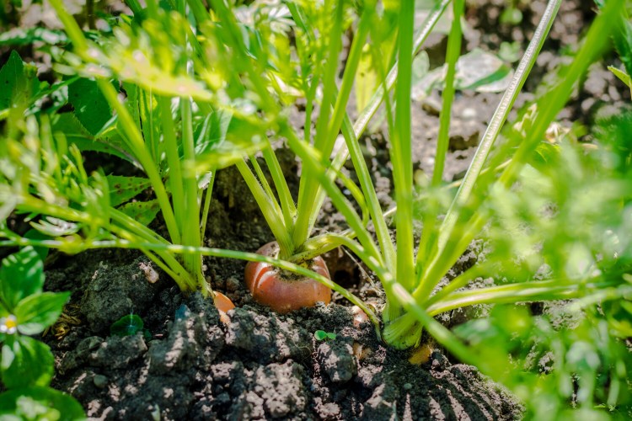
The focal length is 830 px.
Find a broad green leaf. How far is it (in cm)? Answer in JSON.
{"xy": [87, 138], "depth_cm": 42.1}
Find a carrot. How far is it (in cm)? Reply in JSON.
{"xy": [285, 284], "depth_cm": 41.1}
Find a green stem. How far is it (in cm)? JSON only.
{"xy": [190, 193], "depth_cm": 36.9}
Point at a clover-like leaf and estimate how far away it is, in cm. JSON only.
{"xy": [40, 311], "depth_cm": 33.5}
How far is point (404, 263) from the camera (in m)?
0.37
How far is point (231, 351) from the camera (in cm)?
37.5
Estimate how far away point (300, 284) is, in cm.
41.2
